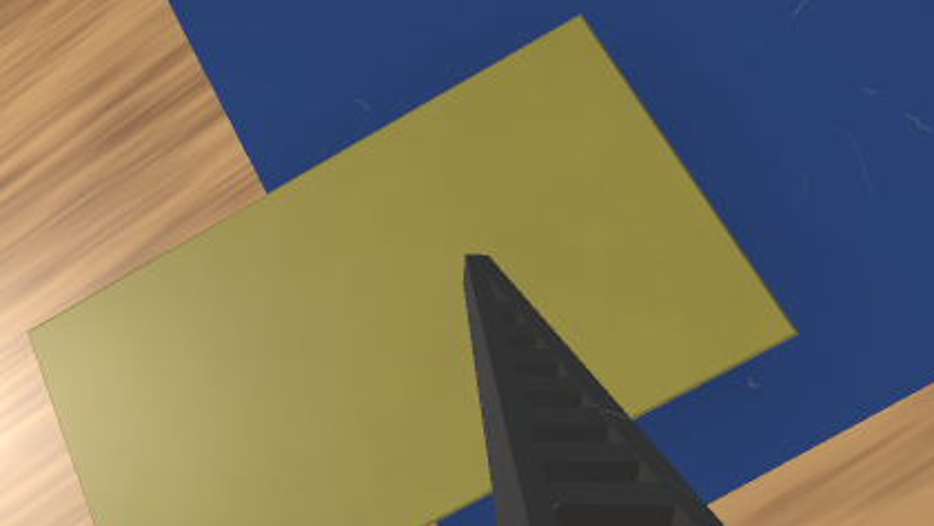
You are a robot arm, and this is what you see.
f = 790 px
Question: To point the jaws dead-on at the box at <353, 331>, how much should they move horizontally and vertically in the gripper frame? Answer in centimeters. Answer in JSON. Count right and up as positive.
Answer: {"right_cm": 2.1, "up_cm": -5.7}

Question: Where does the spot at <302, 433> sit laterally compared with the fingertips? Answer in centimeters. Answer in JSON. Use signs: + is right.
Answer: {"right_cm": 0.9}

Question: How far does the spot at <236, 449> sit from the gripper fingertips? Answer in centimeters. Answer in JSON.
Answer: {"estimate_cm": 9.6}

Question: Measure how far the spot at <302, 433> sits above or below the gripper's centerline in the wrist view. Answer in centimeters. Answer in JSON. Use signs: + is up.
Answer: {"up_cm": -7.7}

